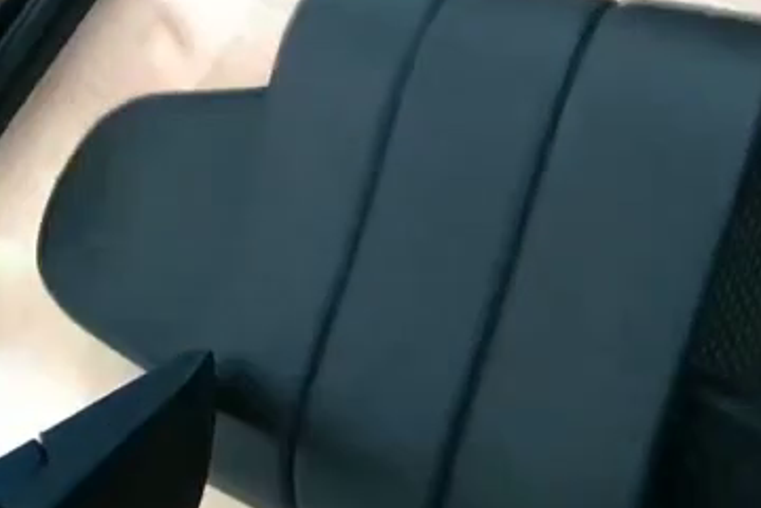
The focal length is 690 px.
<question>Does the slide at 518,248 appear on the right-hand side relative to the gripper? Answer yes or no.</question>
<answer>yes</answer>
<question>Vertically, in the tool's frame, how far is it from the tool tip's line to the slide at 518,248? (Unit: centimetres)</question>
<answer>up by 2.7 cm</answer>
